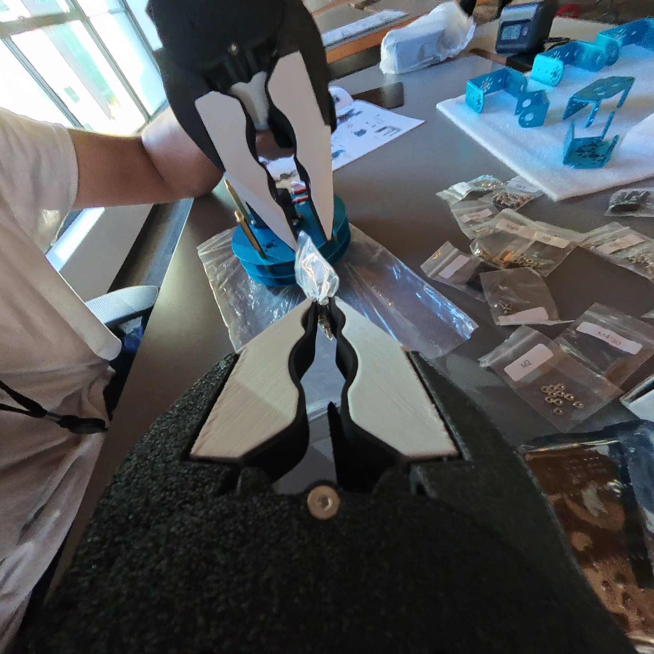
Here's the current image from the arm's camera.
1. From this vantage point, how far off is the spot at (344, 131) in centimetres?
Approx. 48.2 cm.
2. what's the real distance the spot at (344, 131) to the spot at (268, 54)
Answer in centimetres.
Approx. 38.2 cm.
3. distance from camera to the spot at (268, 54) in centimetres?
Approx. 15.6 cm.
4. Range to the spot at (400, 406) in centimetres?
Approx. 7.5 cm.
5. What distance separates the spot at (42, 11) from the spot at (370, 145) in centimetres?
Approx. 358.8 cm.
6. For my depth test, please say which of the spot at (165, 333) and the spot at (370, 145) is the farther object.
The spot at (370, 145).
7. I'm checking: the spot at (635, 93) further than 20 cm from the camera?
Yep.
8. how far the spot at (400, 406) from the spot at (635, 93)
Answer in centimetres.
Approx. 50.9 cm.
